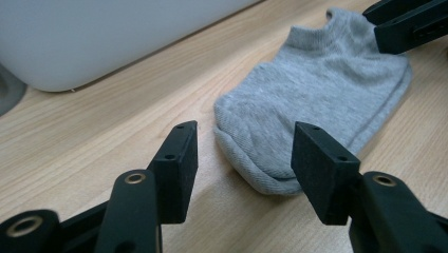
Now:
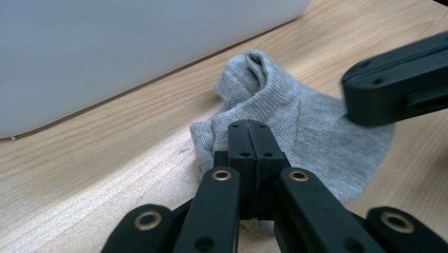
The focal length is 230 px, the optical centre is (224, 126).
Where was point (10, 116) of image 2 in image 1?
[71, 70]
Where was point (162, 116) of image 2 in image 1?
[180, 69]
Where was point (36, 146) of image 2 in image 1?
[89, 95]
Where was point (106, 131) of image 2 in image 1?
[138, 82]
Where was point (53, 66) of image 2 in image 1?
[97, 29]
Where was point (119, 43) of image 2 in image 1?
[143, 9]
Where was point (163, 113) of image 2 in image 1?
[181, 67]
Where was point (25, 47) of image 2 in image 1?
[80, 13]
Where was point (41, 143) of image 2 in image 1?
[92, 93]
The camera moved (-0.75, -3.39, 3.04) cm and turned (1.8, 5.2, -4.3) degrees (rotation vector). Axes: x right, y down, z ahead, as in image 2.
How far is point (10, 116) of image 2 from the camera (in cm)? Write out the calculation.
Same point in image 1: (71, 70)
Lens distortion: small
Without the rotation = (71, 70) rotated by (-1.8, -5.2, 4.3) degrees = (45, 61)
Shift in y = 61 − 116 = -55 px
Pixels from centre = 61 − 126 = -65 px
Depth = (focal length × move down − pixels from centre × move ahead) / shift = (230 × (-3.39) − (-65) × 3.04) / (-55) = (-779.7 − (-197.6)) / (-55) = -582.1 / (-55) = 10.6 cm
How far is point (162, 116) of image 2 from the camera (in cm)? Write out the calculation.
Same point in image 1: (180, 69)
Lens distortion: small
Without the rotation = (180, 69) rotated by (-1.8, -5.2, 4.3) degrees = (163, 72)
Shift in y = 72 − 116 = -44 px
Pixels from centre = 72 − 126 = -54 px
Depth = (focal length × move down − pixels from centre × move ahead) / shift = (230 × (-3.39) − (-54) × 3.04) / (-44) = (-779.7 − (-164.16)) / (-44) = -615.54 / (-44) = 14.0 cm
